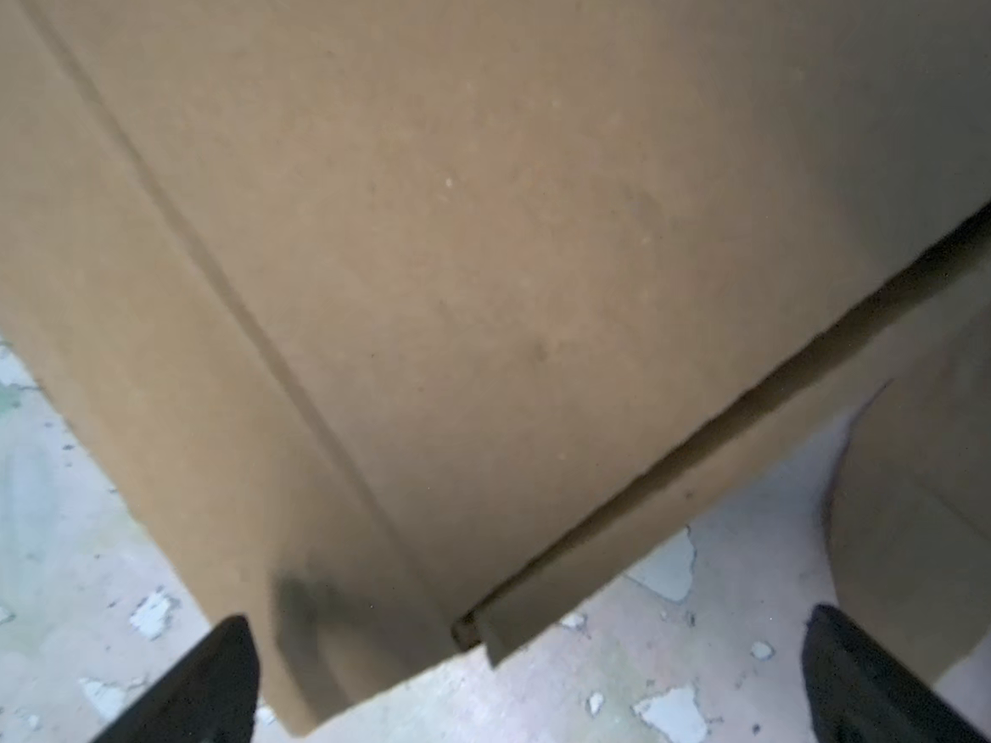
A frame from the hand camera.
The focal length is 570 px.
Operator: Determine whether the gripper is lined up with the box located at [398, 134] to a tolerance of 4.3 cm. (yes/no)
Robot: No.
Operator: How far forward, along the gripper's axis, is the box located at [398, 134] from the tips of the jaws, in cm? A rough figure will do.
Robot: 2
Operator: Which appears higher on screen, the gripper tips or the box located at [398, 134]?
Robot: The box located at [398, 134].
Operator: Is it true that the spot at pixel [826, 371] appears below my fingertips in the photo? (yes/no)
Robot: No.
